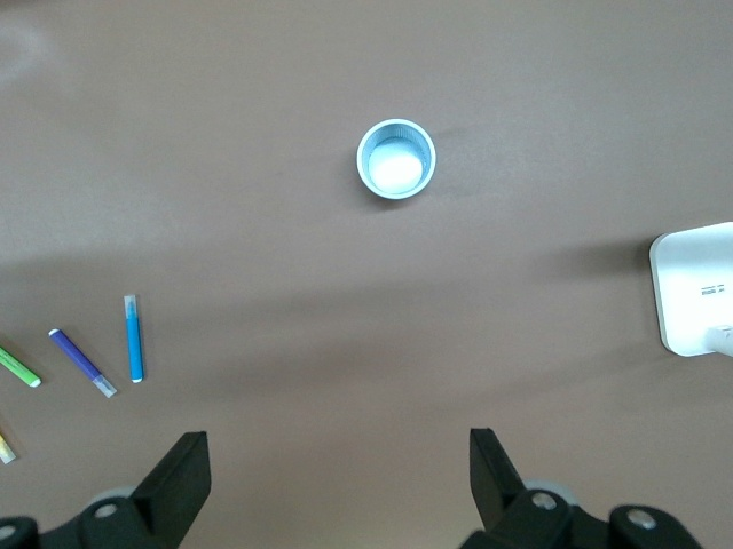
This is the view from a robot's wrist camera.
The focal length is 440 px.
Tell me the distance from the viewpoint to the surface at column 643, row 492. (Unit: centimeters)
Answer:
63.4 centimeters
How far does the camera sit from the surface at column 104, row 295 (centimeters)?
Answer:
65.5 centimeters
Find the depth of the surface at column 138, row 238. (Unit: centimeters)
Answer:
64.0 centimeters
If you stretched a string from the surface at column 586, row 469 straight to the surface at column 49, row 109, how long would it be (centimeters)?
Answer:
92.7 centimeters
